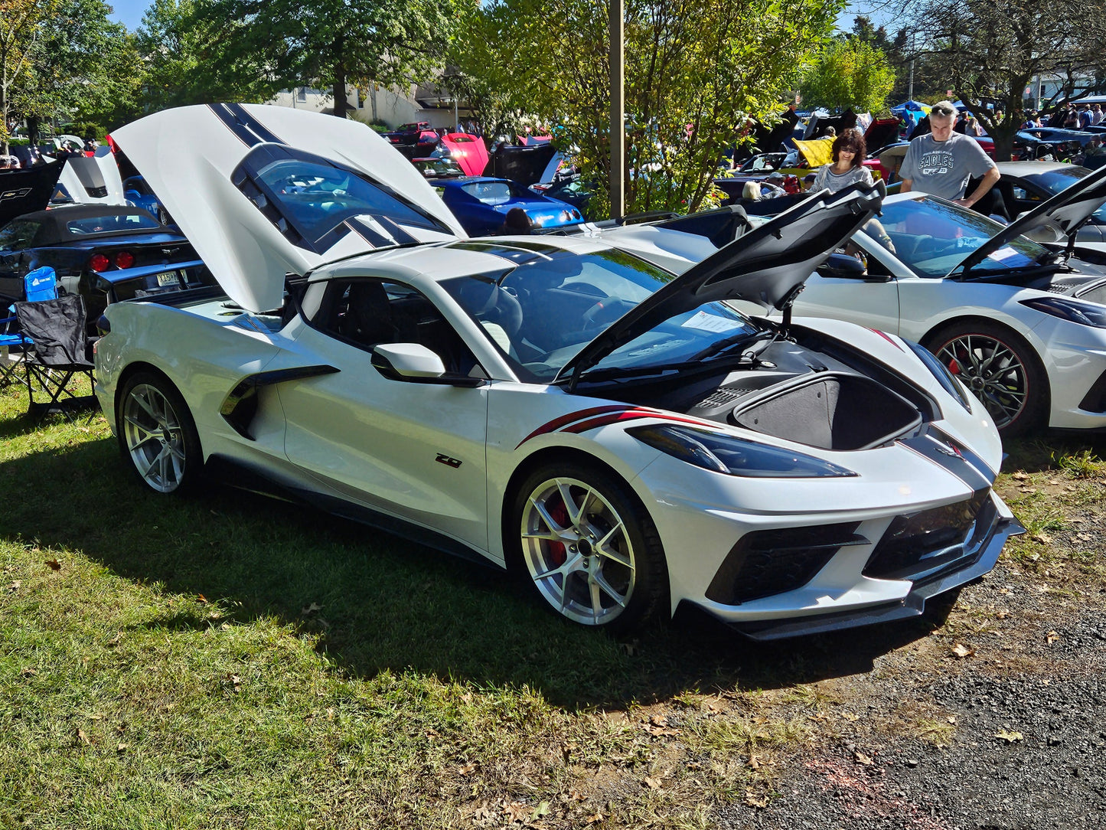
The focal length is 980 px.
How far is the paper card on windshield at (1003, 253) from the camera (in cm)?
618.8
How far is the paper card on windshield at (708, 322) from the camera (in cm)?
449.6
